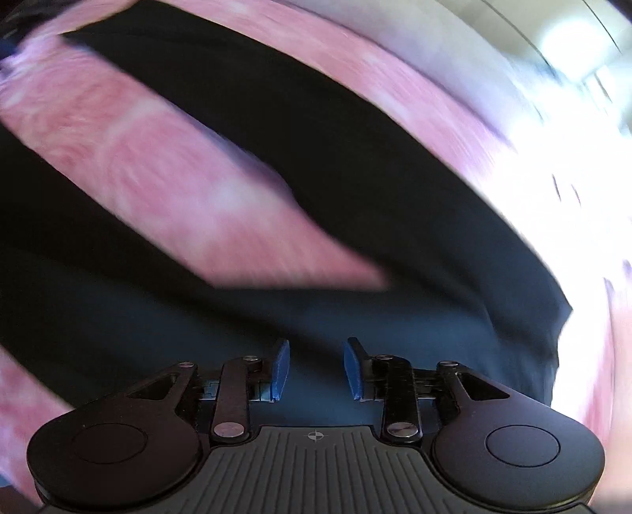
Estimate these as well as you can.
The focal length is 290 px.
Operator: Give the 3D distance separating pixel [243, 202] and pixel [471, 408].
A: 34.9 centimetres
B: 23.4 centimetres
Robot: B: 23.4 centimetres
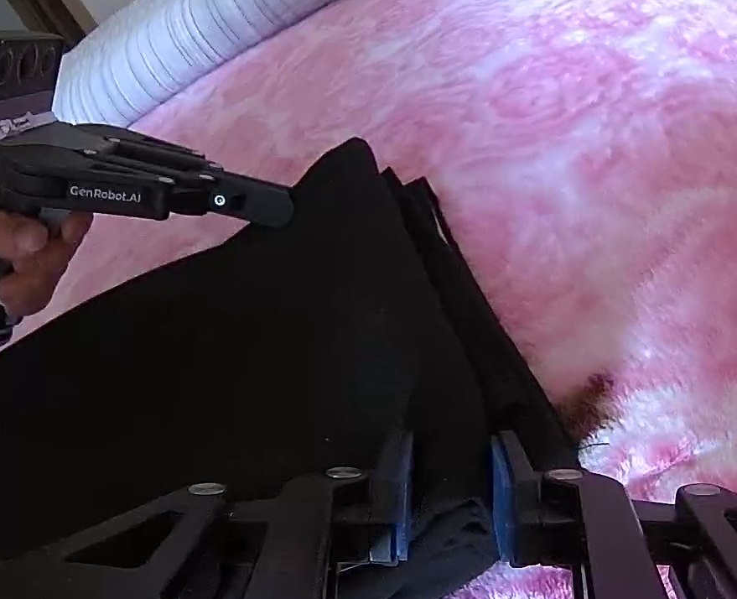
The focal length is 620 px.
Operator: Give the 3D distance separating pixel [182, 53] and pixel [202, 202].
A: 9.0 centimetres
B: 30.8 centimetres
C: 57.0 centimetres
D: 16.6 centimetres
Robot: C: 57.0 centimetres
